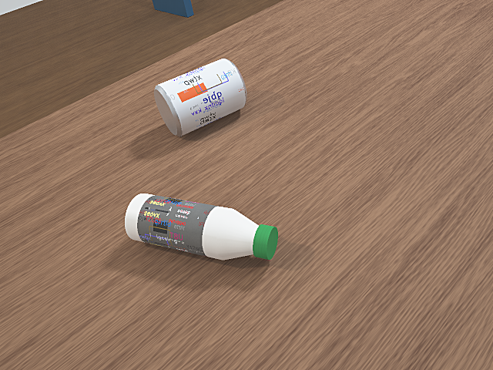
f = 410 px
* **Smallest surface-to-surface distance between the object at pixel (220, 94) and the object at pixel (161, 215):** 134 millimetres
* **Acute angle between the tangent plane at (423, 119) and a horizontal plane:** 0°
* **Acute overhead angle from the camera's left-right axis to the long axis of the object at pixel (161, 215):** 22°
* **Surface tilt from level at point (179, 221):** 32°
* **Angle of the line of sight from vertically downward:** 50°
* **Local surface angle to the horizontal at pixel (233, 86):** 68°
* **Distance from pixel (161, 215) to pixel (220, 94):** 222 millimetres
